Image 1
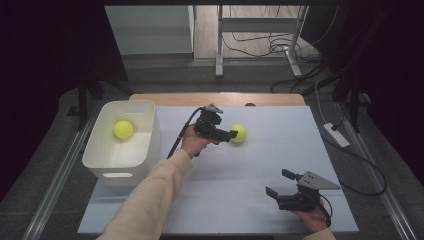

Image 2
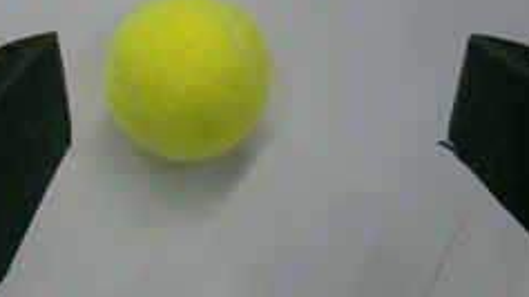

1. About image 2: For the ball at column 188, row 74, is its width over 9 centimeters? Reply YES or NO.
NO
